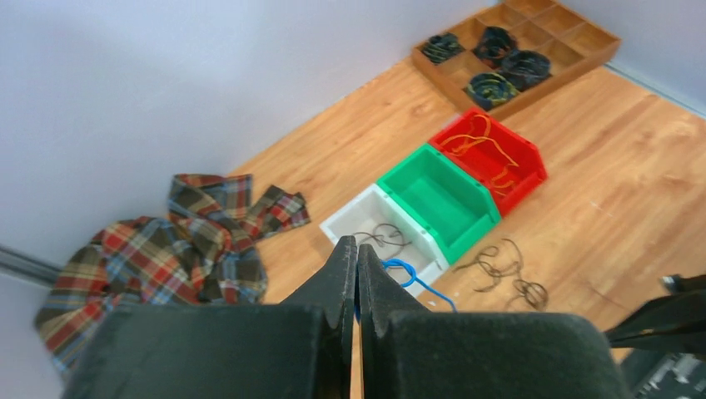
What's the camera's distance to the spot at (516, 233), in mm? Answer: about 614 mm
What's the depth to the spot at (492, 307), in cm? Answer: about 56.2 cm
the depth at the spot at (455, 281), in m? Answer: about 0.590 m
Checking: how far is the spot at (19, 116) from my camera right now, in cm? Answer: about 48.3 cm
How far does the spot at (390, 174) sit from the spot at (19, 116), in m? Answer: about 0.537 m
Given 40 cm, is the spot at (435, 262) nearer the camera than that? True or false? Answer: false
